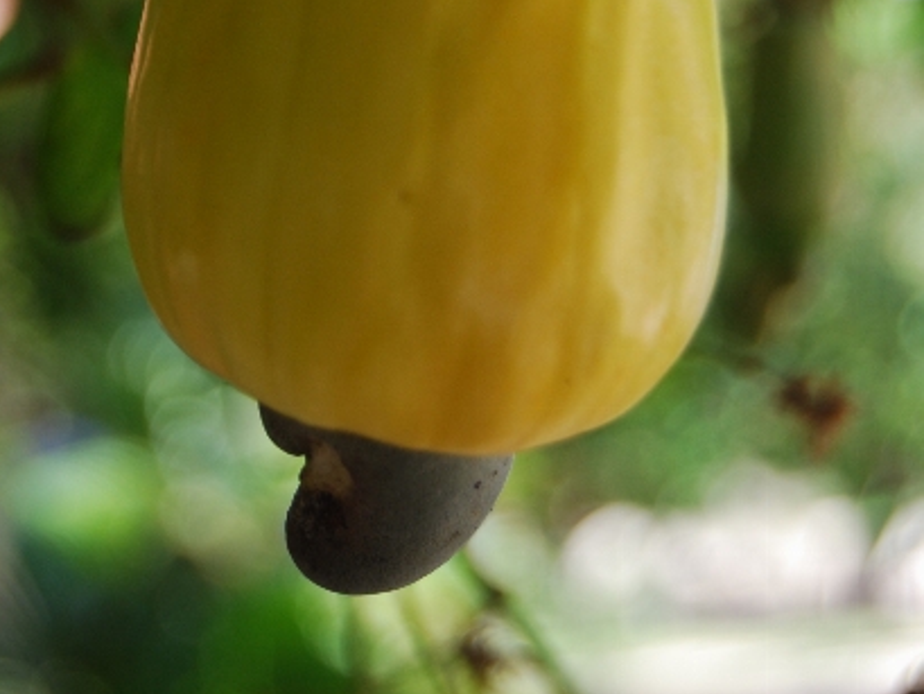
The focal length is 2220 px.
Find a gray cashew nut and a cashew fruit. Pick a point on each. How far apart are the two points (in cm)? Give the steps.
Gray cashew nut: pixel (378, 507), depth ≈ 23.1 cm
Cashew fruit: pixel (430, 5), depth ≈ 21.4 cm
Gap across the image ≈ 5.2 cm
Depth gap = 23.1 - 21.4 = 1.7 cm
Distance = √(gap across the image² + depth gap²) = √(5.2² + 1.7²) = 5.5 cm
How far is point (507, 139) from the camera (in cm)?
21.4
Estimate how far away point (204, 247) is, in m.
0.221
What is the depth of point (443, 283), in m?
0.214
